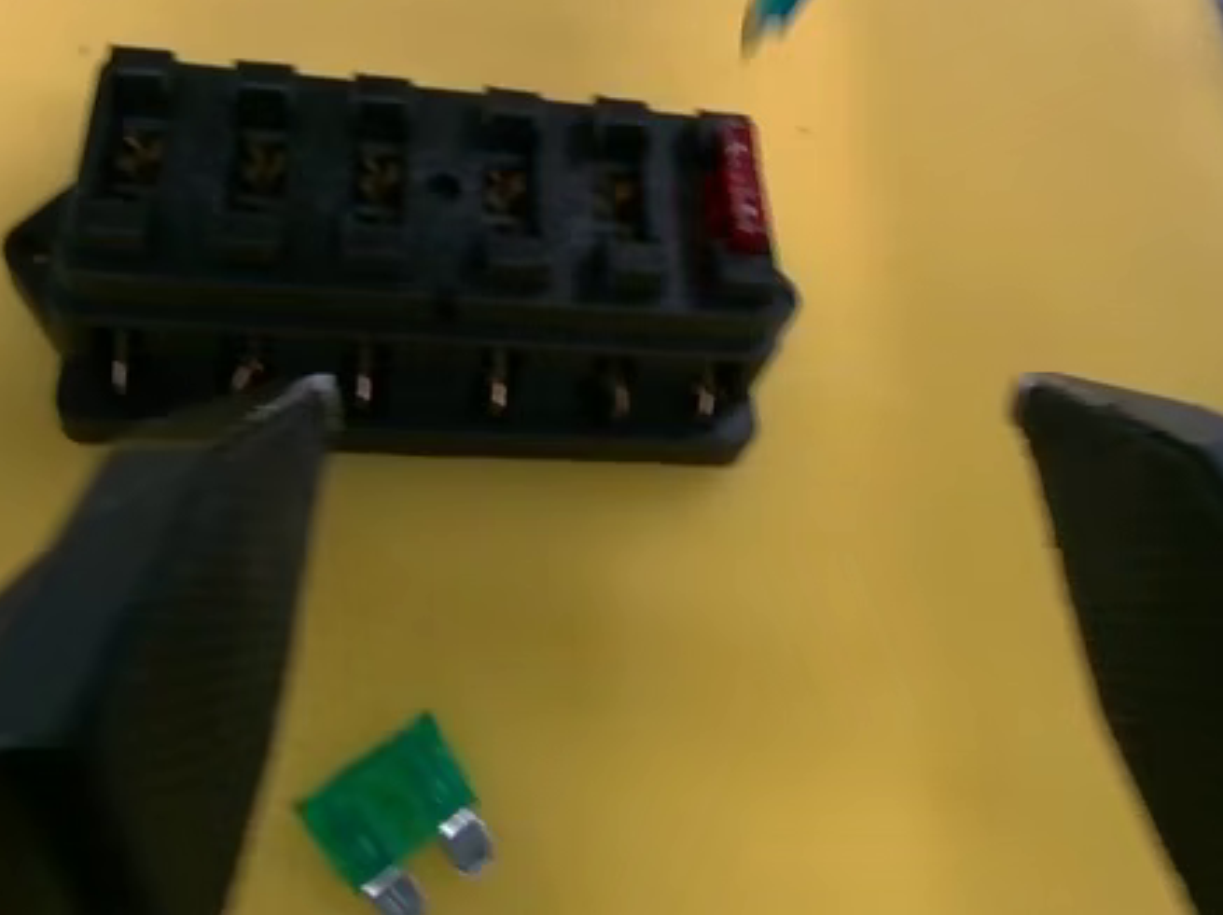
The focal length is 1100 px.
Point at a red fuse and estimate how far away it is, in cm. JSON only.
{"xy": [734, 186], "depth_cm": 15.1}
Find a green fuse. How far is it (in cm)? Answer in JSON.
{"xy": [390, 818], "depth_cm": 12.3}
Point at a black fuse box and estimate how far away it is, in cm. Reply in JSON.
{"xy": [418, 256], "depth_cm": 13.9}
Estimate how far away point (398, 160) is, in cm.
14.6
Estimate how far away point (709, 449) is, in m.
0.15
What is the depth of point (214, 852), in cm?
7.0
